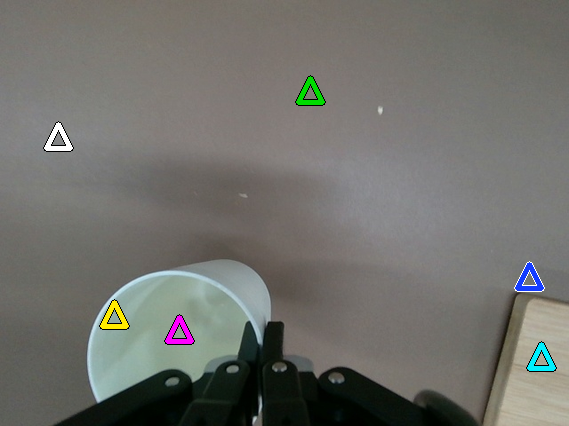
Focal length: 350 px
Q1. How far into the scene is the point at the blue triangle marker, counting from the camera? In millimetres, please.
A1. 267 millimetres.

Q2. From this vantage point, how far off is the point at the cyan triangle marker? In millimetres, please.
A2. 257 millimetres.

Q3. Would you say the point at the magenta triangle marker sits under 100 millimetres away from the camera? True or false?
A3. False.

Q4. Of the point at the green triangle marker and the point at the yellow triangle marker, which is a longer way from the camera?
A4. The point at the green triangle marker.

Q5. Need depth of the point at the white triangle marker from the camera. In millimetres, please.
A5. 282 millimetres.

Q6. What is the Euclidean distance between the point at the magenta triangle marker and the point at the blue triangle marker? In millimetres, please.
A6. 262 millimetres.

